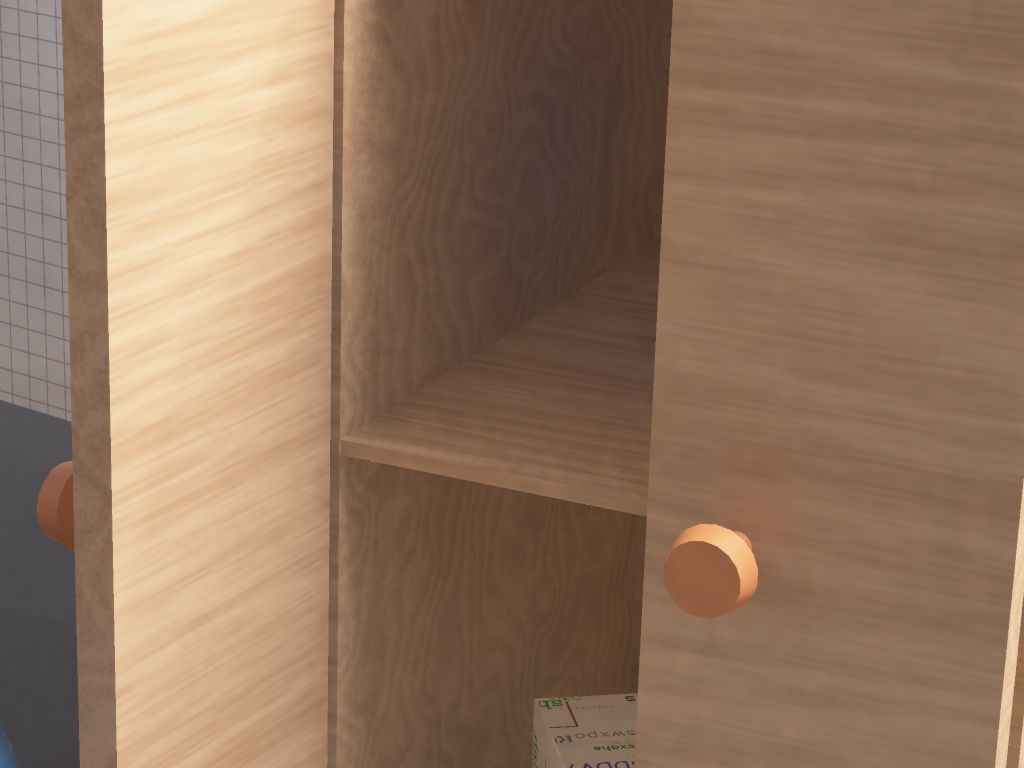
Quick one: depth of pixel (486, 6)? 36.1 in
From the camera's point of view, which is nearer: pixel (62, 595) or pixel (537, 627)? Pixel (537, 627)
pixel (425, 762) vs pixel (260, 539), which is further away Pixel (425, 762)
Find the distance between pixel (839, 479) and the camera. 30.8 in
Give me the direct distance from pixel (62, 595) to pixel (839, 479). 23.6 in
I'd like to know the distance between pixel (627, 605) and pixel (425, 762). 7.4 in
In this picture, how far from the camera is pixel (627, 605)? 45.0 in
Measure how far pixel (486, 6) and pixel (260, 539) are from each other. 8.0 in
